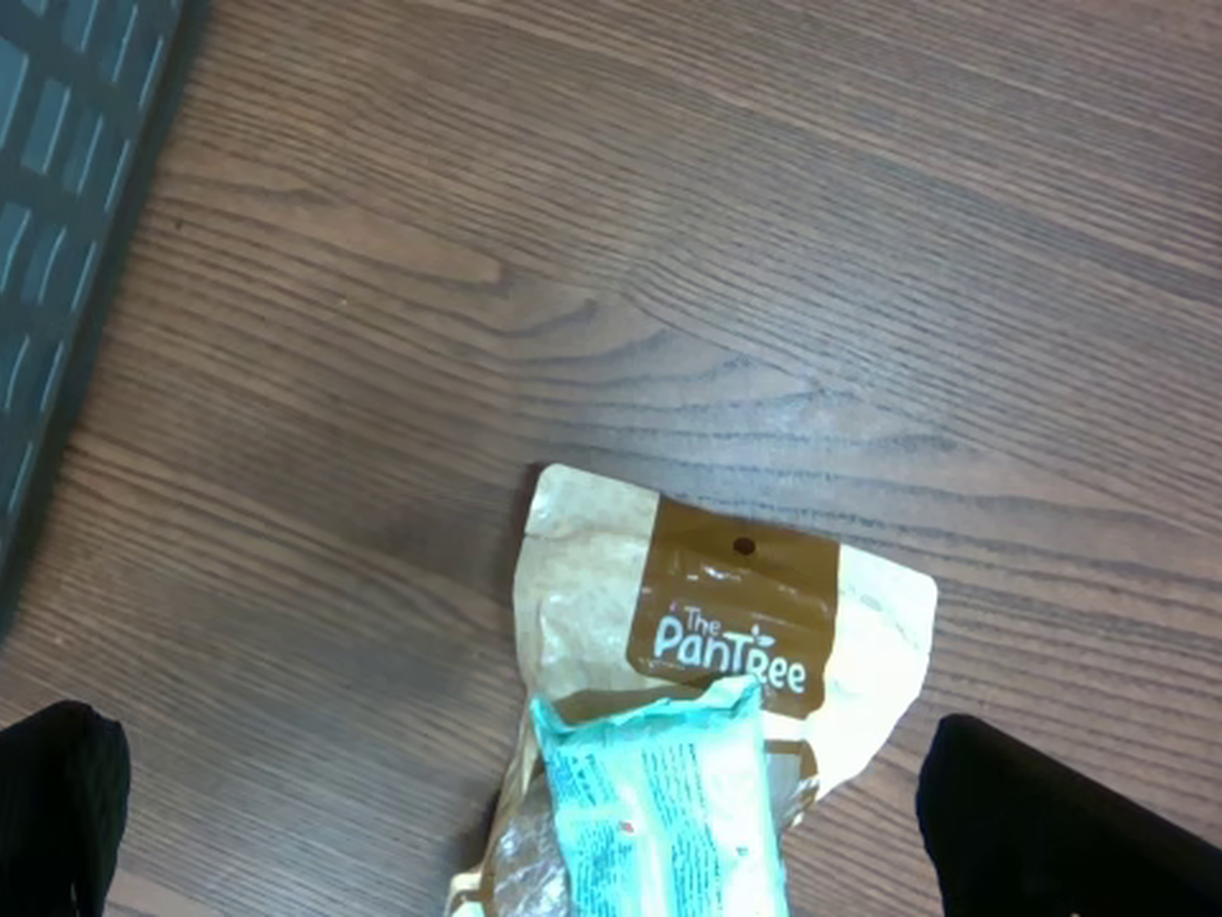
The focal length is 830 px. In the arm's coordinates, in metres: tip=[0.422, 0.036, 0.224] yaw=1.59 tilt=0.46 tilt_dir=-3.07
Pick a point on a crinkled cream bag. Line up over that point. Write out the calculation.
Crinkled cream bag: at (675, 597)
Going straight down, the gripper lands at: (523, 555)
Error right in the picture: about 0.052 m
Error up in the picture: about -0.013 m
Picture right, in the arm's axes = (cos(yaw), sin(yaw)) = (cos(1.59), sin(1.59)) = (-0.019, 1.000)
Picture up, in the arm's axes = (-sin(yaw), cos(yaw)) = (-1.000, -0.019)
Move = error right * picture right + error up * picture up = 0.052 * (-0.019, 1.000) + (-0.013) * (-1.000, -0.019) = (0.012, 0.052) m
Target = tip + move = (0.422, 0.036) + (0.012, 0.052) = (0.434, 0.088) m
Length of the move = sqrt(0.012^2 + 0.052^2) = 0.053 m
Lined up before moving (within 0.02 m)? 0.053 >= 0.02, so no
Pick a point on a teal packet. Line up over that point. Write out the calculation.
Teal packet: at (658, 785)
Going straight down, the gripper lands at: (523, 555)
Error right in the picture: about 0.045 m
Error up in the picture: about -0.071 m
Picture right, in the arm's axes = (cos(yaw), sin(yaw)) = (cos(1.59), sin(1.59)) = (-0.019, 1.000)
Picture up, in the arm's axes = (-sin(yaw), cos(yaw)) = (-1.000, -0.019)
Move = error right * picture right + error up * picture up = 0.045 * (-0.019, 1.000) + (-0.071) * (-1.000, -0.019) = (0.070, 0.046) m
Target = tip + move = (0.422, 0.036) + (0.070, 0.046) = (0.492, 0.082) m
Length of the move = sqrt(0.070^2 + 0.046^2) = 0.084 m
Lined up before moving (within 0.02 m)? 0.084 >= 0.02, so no
